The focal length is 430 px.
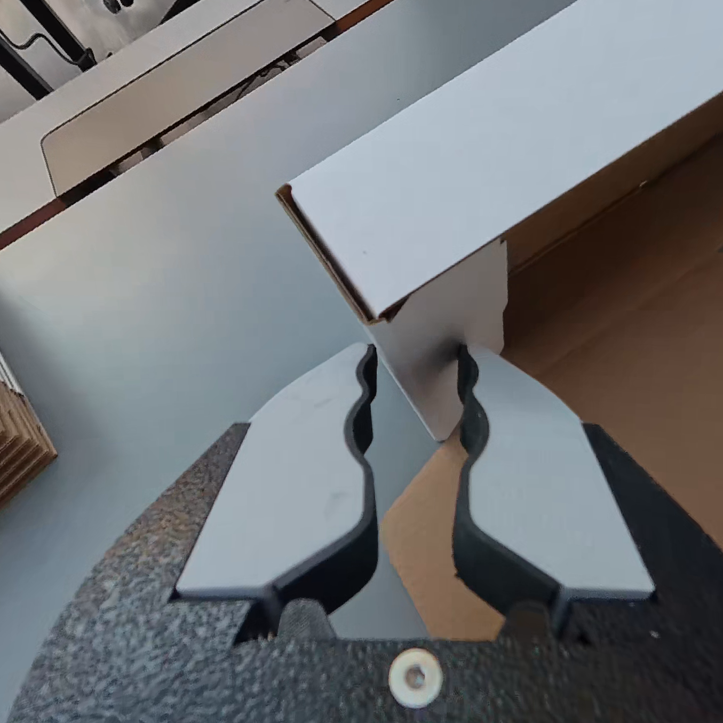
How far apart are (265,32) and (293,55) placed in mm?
44

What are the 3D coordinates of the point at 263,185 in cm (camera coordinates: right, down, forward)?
(-6.0, -11.3, 29.7)

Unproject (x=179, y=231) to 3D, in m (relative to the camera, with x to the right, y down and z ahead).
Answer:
(-0.115, -0.083, 0.304)

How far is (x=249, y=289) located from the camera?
260 millimetres

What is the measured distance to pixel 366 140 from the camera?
0.374 ft

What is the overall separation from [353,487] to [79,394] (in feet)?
0.801

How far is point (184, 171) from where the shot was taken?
33.3 centimetres

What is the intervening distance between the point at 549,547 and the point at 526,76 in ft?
0.371

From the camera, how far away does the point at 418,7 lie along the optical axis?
332 mm

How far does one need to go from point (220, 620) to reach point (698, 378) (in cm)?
18.2

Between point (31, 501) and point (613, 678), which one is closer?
point (613, 678)

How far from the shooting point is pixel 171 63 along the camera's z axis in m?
0.410

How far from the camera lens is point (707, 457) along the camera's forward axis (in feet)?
0.463

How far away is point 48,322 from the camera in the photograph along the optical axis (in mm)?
304

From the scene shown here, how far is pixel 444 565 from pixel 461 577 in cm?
9.5

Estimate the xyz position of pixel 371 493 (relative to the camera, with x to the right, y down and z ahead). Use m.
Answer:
(0.002, 0.024, 0.076)

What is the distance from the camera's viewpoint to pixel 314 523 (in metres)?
0.071

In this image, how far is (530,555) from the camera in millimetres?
62

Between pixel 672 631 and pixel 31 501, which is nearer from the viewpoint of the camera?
pixel 672 631

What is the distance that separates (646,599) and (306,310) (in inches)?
8.08

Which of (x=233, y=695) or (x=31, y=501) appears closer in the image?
(x=233, y=695)
